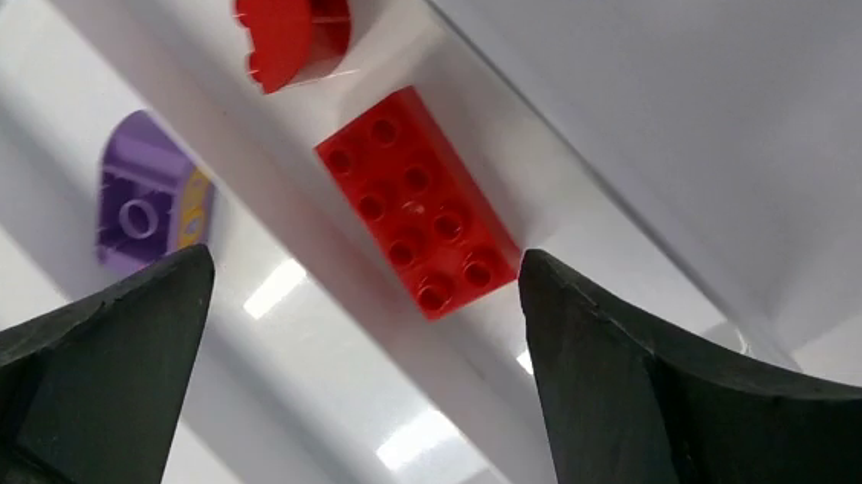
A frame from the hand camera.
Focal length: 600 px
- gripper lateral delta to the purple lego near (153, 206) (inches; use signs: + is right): -2.6
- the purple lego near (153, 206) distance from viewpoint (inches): 7.2
